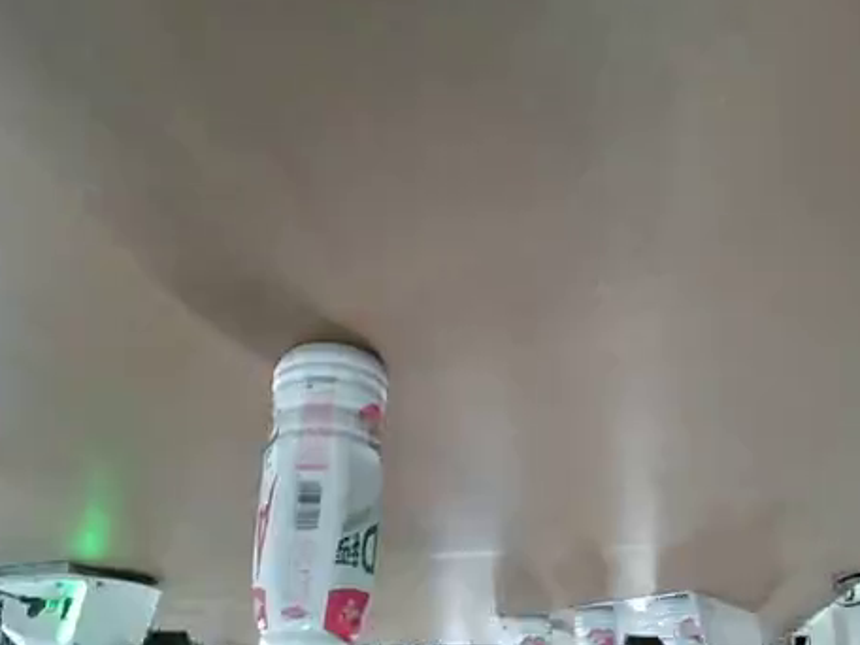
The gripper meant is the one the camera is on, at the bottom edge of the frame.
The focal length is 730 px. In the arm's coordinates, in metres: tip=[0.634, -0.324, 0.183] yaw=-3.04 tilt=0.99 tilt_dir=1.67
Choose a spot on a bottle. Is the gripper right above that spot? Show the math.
Bottle: pixel (315, 530)
Where the gripper would land: (424, 46)
Offset right in the picture: about -0.061 m
Offset up in the picture: about -0.189 m
Picture right, in the arm's axes = (cos(yaw), sin(yaw)) = (cos(-3.04), sin(-3.04)) = (-0.995, -0.101)
Picture up, in the arm's axes = (-sin(yaw), cos(yaw)) = (0.101, -0.995)
Move = offset right * picture right + offset up * picture up = -0.061 * (-0.995, -0.101) + (-0.189) * (0.101, -0.995) = (0.042, 0.194) m
Goal = tip + move = (0.634, -0.324) + (0.042, 0.194) = (0.676, -0.130) m
Distance to move = sqrt(0.042^2 + 0.194^2) = 0.198 m
Lined up (within 0.02 m)? 0.198 >= 0.02, so no
